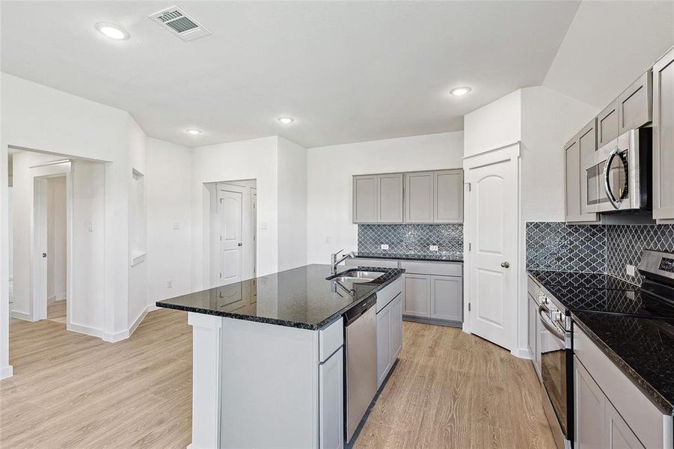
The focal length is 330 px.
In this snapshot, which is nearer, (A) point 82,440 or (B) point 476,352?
(A) point 82,440

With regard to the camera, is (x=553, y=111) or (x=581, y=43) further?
(x=553, y=111)

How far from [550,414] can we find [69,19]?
400 cm

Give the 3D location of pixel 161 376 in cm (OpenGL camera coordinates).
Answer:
(-154, -134, -289)

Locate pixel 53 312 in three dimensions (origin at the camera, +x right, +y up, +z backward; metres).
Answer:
(-4.21, -1.31, -4.89)

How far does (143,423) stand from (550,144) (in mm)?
4089

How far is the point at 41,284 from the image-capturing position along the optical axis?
14.8 ft

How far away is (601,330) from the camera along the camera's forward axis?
1.39 metres

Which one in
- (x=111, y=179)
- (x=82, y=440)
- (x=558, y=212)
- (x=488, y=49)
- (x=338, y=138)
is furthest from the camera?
(x=338, y=138)

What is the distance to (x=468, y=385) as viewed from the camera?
8.93ft

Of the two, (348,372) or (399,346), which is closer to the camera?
(348,372)

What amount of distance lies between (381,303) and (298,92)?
7.44 ft

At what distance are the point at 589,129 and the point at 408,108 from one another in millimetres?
1871

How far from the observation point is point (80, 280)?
159 inches

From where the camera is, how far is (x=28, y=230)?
4.56 meters

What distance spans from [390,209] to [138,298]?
373 cm

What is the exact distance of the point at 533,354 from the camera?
2830 mm

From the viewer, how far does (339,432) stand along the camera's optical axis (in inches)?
70.1

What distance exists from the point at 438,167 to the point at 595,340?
3748mm

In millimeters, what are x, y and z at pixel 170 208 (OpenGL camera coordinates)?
(-2680, 260, -5305)

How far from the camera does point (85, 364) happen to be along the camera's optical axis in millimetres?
3158

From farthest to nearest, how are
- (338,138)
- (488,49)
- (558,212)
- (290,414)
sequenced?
(338,138) > (558,212) > (488,49) > (290,414)

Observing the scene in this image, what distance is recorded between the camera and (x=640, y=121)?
1668 mm
